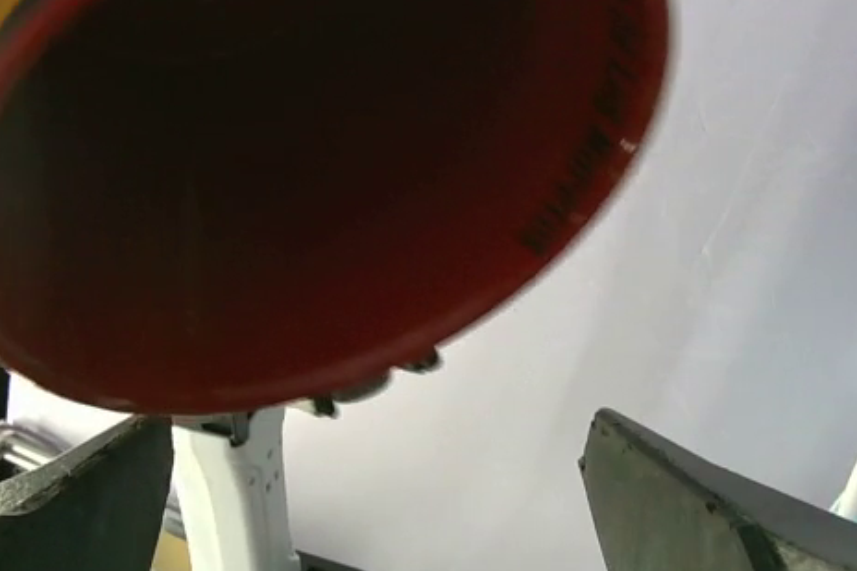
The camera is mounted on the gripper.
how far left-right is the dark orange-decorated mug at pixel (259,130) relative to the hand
I'd say 2.6 centimetres to the left.
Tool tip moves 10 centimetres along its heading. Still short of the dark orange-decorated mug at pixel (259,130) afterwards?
no
